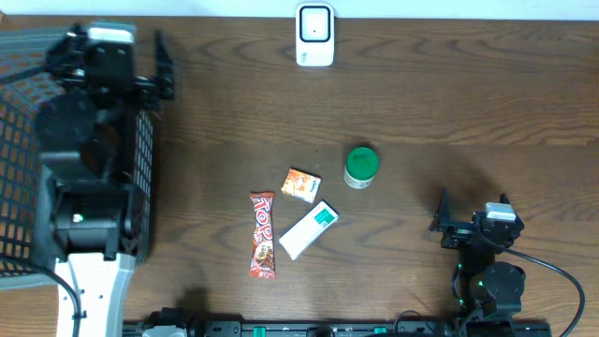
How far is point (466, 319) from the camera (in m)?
0.646
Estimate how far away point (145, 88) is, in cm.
50.3
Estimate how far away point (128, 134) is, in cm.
48.4
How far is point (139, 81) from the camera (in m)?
0.495
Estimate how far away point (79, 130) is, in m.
0.391
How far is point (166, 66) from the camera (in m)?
0.512
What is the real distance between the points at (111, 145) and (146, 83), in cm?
9.9
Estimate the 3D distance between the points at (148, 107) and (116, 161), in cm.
10.9
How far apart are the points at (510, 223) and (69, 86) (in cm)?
67.9
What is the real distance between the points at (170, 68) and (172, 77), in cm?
1.6
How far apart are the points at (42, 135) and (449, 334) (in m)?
0.648
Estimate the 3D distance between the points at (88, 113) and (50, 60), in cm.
13.1
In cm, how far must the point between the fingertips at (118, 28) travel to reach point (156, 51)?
7.2
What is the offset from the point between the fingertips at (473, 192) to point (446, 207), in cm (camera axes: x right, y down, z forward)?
-6.1, 2.3, -4.0
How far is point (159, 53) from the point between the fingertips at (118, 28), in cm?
7.9
